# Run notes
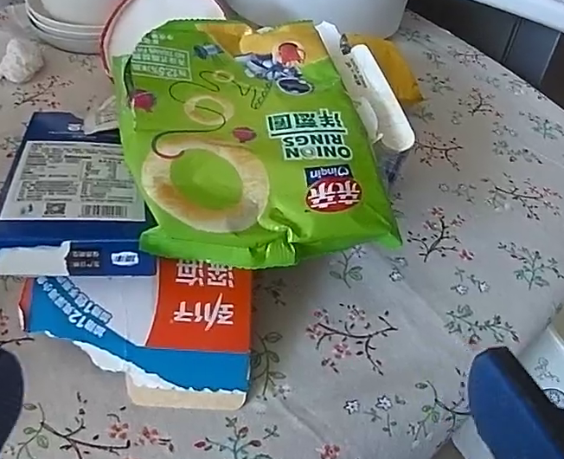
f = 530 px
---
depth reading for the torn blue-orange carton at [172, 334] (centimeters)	26.1
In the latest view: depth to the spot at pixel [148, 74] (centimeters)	28.4
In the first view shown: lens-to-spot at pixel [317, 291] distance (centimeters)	31.6
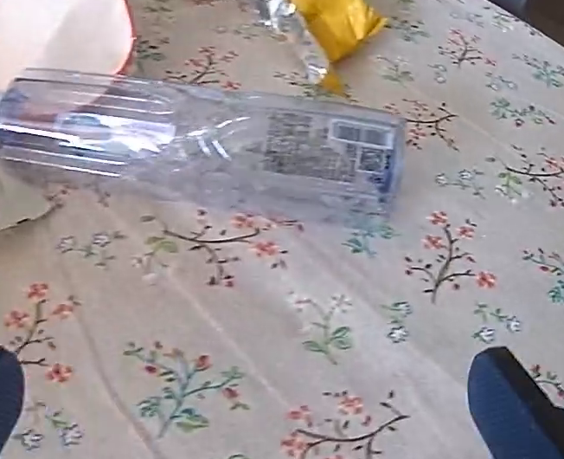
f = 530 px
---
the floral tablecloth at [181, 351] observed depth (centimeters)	21.9
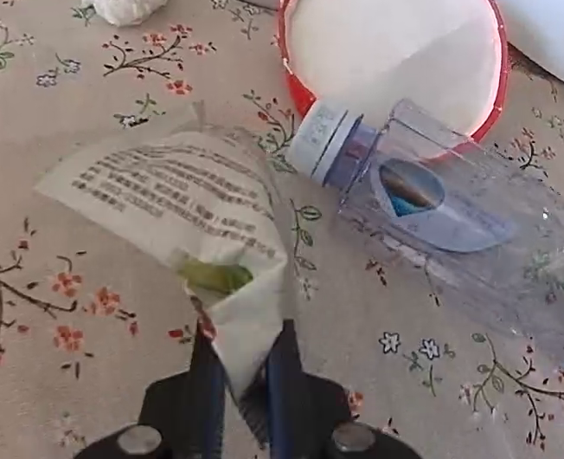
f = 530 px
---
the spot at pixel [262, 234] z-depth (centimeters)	12.2
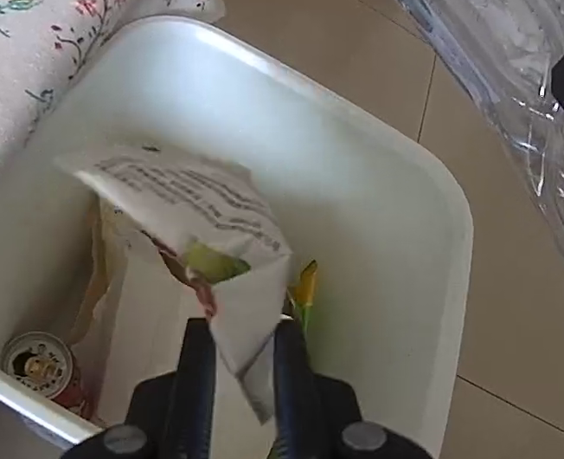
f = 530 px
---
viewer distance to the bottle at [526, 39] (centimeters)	13.8
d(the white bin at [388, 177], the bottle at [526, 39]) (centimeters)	16.1
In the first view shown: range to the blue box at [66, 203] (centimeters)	25.8
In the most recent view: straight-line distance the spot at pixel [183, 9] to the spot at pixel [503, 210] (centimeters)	70.8
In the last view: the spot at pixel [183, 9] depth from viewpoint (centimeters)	27.8
